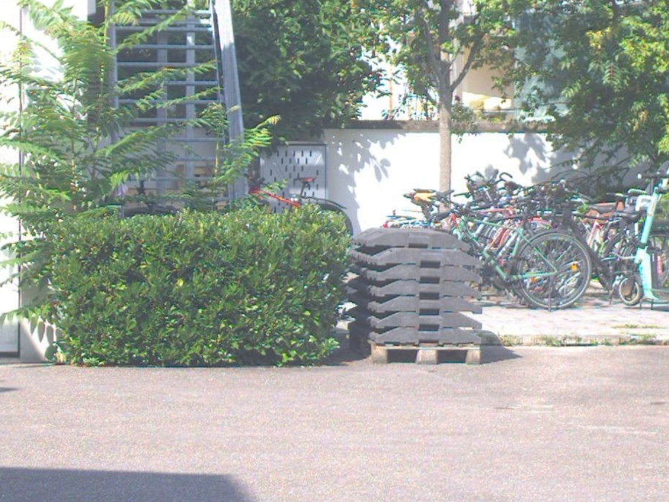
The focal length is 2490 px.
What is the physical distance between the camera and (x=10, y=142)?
19.7 meters

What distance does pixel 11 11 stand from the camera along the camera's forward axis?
789 inches

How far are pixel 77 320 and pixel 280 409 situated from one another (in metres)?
4.79

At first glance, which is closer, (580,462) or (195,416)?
(580,462)

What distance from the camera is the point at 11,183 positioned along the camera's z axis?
19911 mm

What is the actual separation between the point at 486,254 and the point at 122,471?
11011 millimetres

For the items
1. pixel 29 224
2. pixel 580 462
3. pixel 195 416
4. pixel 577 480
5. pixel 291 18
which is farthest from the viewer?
pixel 291 18

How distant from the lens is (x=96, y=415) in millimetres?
14259

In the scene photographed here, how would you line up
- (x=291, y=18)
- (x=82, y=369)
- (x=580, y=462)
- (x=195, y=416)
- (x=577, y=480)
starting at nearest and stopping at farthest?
(x=577, y=480), (x=580, y=462), (x=195, y=416), (x=82, y=369), (x=291, y=18)

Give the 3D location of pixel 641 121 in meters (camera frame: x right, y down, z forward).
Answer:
(3.43, -1.43, 27.88)

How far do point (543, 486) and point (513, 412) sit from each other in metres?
3.72

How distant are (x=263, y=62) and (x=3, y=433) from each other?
667 inches

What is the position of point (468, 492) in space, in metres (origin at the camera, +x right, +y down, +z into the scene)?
(0.60, 1.07, 11.10)

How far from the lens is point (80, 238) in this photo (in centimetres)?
1777

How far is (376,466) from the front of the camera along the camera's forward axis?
39.8ft

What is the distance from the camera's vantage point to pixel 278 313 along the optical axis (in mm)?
17640

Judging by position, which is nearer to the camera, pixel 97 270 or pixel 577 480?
pixel 577 480

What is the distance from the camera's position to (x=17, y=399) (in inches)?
596

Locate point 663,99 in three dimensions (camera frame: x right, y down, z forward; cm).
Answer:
(364, -166, 2763)

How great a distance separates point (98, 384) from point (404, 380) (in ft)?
7.04

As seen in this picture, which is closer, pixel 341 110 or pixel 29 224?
pixel 29 224

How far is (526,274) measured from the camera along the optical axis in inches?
885

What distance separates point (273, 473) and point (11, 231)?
873cm
